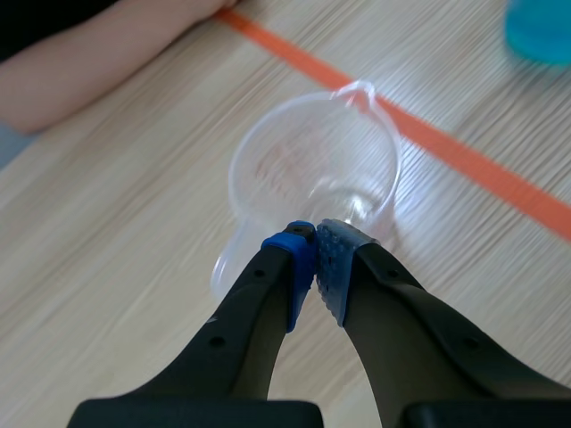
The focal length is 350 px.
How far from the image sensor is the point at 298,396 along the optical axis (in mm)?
221

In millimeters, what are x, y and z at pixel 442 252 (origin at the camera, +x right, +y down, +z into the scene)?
(100, 20, 225)

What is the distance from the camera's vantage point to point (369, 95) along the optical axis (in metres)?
0.294

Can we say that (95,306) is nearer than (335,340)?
No

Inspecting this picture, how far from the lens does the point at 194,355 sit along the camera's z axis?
61 mm

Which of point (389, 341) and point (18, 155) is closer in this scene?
point (389, 341)

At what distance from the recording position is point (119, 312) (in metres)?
0.295

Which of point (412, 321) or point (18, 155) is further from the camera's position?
point (18, 155)

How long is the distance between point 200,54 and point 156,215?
7.97 inches

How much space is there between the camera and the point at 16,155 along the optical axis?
452 millimetres

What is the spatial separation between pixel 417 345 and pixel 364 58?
0.989 ft

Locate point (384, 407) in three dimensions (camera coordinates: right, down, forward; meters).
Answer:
(0.024, 0.046, 0.086)

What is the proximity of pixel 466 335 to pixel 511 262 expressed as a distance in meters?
0.177

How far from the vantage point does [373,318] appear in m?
0.089

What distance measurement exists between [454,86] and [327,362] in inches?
8.93

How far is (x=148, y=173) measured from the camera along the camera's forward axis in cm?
35.2

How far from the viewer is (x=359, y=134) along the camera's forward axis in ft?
0.934

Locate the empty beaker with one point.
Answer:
(315, 169)
